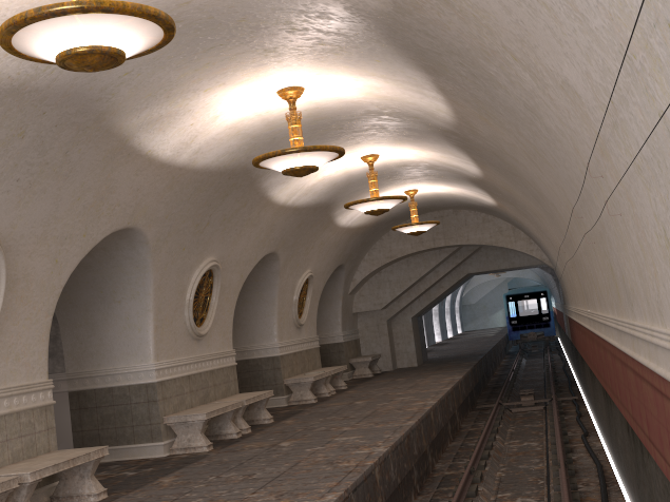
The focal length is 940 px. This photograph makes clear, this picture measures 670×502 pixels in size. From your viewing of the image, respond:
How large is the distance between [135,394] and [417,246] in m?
13.0

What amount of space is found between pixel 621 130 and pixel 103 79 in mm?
5229

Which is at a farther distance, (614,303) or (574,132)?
(614,303)

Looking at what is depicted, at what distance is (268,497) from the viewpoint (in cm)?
827

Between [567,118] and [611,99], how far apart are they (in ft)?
5.21

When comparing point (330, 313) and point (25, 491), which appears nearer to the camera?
point (25, 491)

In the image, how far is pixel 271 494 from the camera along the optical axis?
27.6 feet

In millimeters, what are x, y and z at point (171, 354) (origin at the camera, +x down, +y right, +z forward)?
(1435, -2260, 12833)

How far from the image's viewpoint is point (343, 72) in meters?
9.41

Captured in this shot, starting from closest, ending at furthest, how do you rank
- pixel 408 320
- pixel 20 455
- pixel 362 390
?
pixel 20 455 < pixel 362 390 < pixel 408 320

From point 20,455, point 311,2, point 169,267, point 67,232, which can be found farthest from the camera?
point 169,267

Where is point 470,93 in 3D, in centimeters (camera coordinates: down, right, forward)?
(-136, 116, 815)

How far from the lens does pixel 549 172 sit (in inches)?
332

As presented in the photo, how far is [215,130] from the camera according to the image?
1060 cm

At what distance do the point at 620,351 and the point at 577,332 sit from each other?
10734mm

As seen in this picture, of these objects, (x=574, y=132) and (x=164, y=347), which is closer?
(x=574, y=132)

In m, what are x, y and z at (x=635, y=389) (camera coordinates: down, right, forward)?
(1.03, 2.22, 7.04)

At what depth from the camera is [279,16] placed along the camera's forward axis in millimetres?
7545

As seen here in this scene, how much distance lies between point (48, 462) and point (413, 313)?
18.8 m

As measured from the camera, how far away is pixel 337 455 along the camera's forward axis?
34.3ft

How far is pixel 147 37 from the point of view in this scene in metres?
5.31

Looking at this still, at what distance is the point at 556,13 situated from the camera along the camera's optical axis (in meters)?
3.76

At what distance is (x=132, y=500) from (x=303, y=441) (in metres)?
3.49
